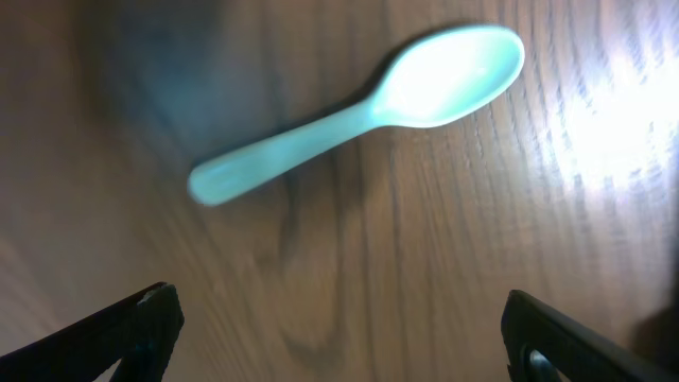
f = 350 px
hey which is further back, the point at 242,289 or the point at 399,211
point at 242,289
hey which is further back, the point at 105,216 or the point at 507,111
point at 105,216
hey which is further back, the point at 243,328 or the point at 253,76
point at 243,328
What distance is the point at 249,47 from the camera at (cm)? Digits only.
15.0
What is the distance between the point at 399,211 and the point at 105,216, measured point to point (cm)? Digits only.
17.5
